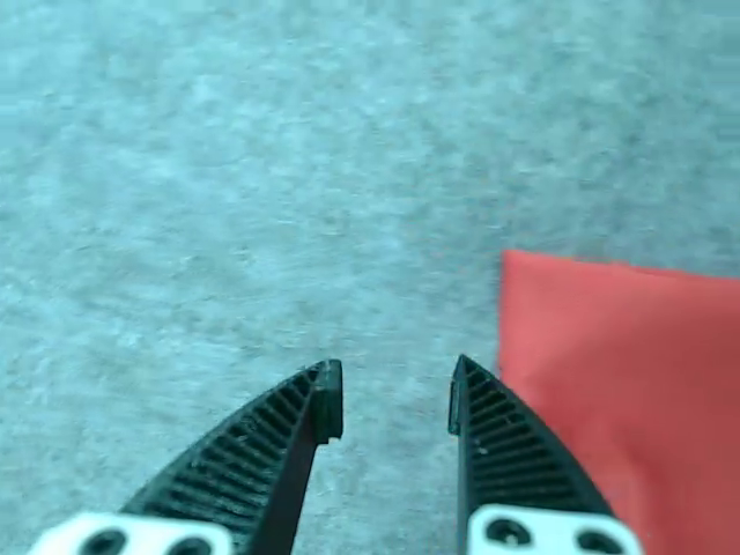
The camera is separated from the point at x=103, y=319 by 186 millimetres.
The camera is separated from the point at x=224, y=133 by 173 millimetres.
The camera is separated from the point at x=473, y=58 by 165 millimetres.
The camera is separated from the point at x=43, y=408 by 192 millimetres.
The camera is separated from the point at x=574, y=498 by 82 millimetres.
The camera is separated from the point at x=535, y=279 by 173 millimetres.
